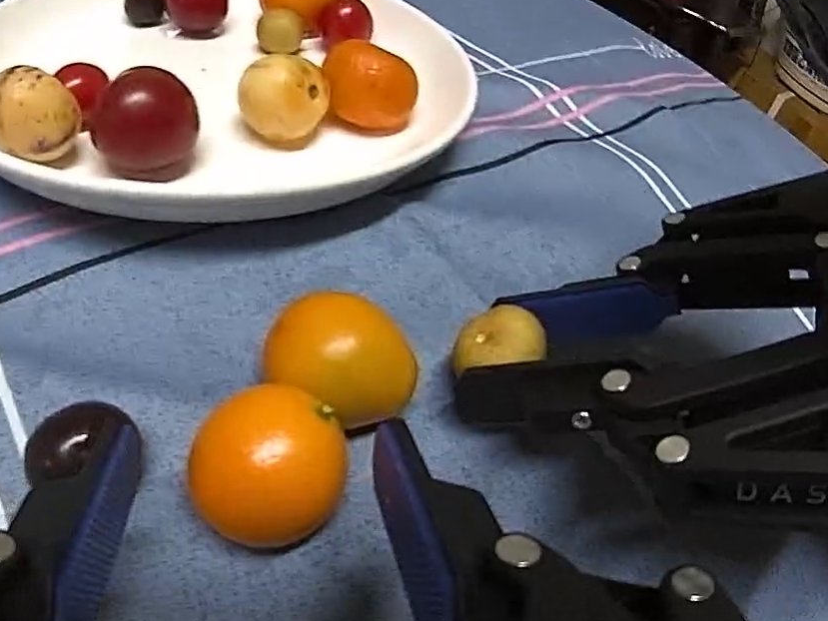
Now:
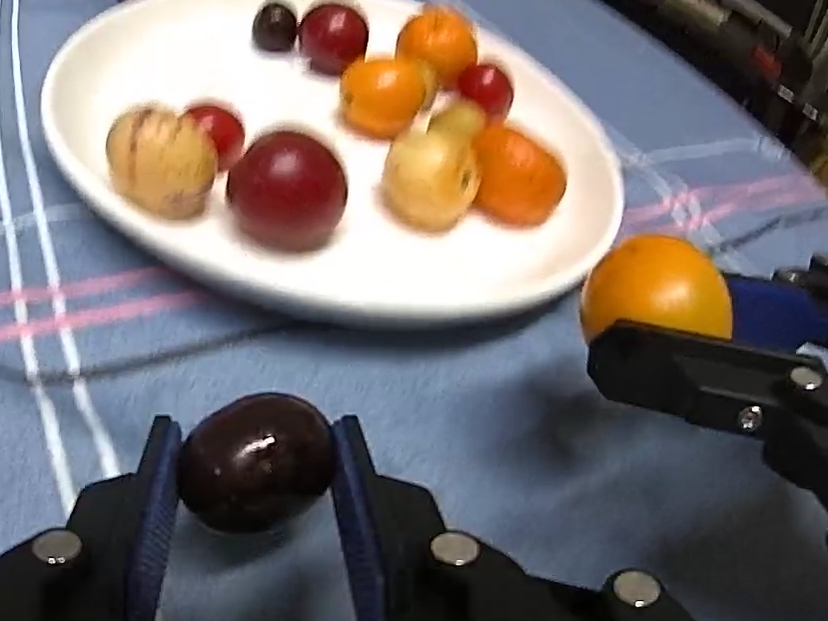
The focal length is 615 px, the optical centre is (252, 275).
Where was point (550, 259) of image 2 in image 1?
[403, 146]
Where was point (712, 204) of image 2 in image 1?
[589, 98]
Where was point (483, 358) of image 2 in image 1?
[345, 245]
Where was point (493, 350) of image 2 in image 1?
[354, 238]
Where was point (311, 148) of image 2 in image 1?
[159, 81]
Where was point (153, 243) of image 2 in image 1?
[21, 176]
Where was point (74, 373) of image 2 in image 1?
out of view
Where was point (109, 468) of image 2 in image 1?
out of view
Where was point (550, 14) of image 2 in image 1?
out of view
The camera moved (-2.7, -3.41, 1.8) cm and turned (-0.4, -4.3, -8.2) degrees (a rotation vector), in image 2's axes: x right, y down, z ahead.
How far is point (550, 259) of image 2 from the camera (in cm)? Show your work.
Match in image 1: (403, 146)
Lens distortion: too large to triangulate
Estimated depth ≈ 21.9 cm
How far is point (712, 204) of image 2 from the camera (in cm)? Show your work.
Match in image 1: (589, 98)
Lens distortion: too large to triangulate
Estimated depth ≈ 27.1 cm
